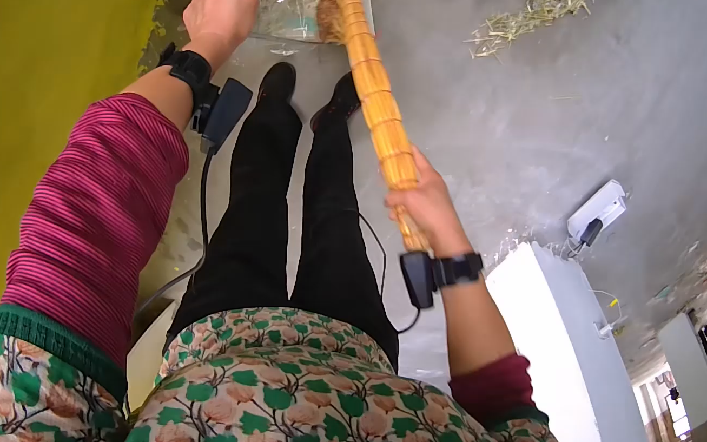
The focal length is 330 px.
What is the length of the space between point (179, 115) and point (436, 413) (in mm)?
286

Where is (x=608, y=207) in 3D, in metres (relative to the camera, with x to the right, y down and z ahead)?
(1.146, -0.037, 1.175)

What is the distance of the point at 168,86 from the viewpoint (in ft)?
0.703

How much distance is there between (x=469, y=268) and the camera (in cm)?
35.1

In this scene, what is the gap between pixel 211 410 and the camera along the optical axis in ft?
0.478

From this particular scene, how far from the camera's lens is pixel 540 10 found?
67.8 centimetres

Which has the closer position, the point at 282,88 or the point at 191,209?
the point at 282,88

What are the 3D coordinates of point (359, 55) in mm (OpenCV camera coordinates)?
(9, -248, 456)

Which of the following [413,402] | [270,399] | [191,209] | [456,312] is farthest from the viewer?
[191,209]

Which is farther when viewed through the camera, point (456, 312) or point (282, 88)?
point (282, 88)

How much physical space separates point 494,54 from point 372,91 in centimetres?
58.1

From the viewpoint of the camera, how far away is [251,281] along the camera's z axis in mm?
457

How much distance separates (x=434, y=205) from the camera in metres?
0.383

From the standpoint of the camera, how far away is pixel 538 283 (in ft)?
3.642

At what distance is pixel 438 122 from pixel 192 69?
2.782 ft

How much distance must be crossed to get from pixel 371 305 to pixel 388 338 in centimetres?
8.1

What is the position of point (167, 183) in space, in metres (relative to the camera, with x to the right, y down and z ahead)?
(-0.127, -0.023, 0.202)

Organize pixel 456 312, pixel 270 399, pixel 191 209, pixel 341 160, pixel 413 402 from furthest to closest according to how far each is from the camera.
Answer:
pixel 191 209 > pixel 341 160 > pixel 456 312 > pixel 413 402 > pixel 270 399

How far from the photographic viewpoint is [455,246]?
1.216 feet

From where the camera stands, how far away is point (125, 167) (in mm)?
164

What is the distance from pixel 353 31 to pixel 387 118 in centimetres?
16.5

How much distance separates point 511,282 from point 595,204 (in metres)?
0.513
